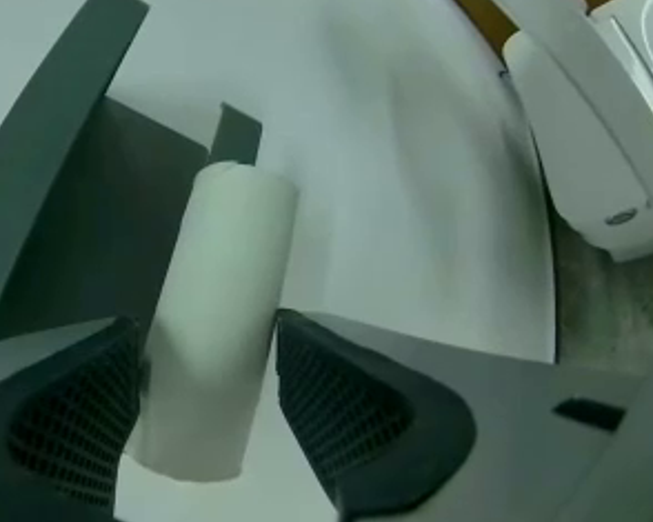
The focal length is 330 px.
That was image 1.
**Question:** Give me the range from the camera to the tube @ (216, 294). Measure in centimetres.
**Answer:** 9.5 cm

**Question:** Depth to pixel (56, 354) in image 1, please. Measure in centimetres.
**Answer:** 5.7 cm

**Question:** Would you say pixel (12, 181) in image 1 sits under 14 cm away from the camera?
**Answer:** yes

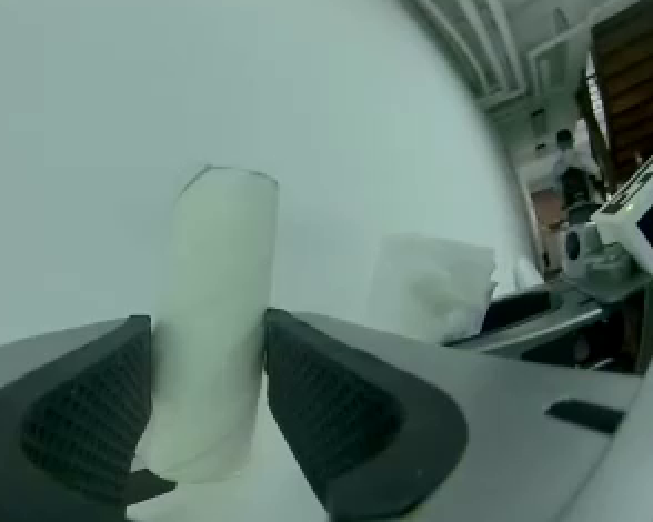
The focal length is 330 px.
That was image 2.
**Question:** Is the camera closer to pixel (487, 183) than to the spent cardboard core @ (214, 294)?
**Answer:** no

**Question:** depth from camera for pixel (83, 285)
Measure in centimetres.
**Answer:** 21.5 cm

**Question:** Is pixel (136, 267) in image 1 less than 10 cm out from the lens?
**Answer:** no

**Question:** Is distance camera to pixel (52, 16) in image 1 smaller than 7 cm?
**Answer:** no

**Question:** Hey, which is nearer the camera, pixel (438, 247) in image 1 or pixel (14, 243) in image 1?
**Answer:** pixel (14, 243) in image 1

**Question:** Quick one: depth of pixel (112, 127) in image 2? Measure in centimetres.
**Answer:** 23.4 cm

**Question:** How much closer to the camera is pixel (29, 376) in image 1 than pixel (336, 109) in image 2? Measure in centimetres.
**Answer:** 56.1 cm

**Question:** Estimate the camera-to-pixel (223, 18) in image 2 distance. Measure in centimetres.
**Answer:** 37.6 cm

